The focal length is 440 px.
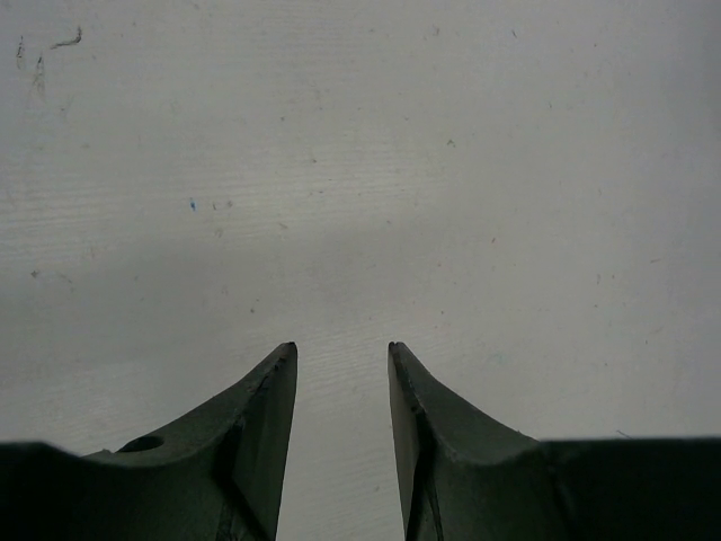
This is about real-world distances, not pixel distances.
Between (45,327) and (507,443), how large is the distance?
0.222 metres

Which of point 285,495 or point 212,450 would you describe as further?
point 285,495

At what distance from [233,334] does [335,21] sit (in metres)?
0.182

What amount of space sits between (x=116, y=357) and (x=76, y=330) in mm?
22

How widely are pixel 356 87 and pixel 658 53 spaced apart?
0.834 ft

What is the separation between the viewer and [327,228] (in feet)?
0.827

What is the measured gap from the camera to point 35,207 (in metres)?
0.201

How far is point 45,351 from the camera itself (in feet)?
0.677

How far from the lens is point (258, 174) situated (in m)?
0.236

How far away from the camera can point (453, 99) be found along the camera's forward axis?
275mm

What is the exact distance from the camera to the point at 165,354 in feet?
0.740

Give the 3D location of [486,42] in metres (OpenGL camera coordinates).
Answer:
(0.076, 0.149, -0.280)

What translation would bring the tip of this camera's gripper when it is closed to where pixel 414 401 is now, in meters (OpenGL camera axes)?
(0.018, -0.002, 0.056)

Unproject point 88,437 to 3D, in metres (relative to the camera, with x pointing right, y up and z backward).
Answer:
(-0.139, -0.081, -0.216)

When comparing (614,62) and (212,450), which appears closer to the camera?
(212,450)

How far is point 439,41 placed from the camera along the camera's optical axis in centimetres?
26.9

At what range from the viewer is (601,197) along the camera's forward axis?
32.6 centimetres

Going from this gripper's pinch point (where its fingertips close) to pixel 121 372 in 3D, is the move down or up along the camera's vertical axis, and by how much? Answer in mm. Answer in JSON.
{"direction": "down", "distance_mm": 25}

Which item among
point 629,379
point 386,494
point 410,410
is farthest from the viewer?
point 629,379

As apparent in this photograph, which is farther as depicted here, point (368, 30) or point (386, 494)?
point (386, 494)

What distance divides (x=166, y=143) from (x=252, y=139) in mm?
43

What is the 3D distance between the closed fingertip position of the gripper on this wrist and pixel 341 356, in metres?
0.116

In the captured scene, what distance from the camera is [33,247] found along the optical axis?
0.662 ft

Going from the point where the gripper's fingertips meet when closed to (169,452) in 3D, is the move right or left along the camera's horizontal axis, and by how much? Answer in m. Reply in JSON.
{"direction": "left", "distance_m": 0.021}

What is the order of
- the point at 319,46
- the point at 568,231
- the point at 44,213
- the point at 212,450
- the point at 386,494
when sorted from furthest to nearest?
the point at 568,231
the point at 386,494
the point at 319,46
the point at 44,213
the point at 212,450

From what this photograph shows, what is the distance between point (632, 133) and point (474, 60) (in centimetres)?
14.8

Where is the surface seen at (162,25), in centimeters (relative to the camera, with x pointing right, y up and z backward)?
(-10.1, 12.3, -21.4)
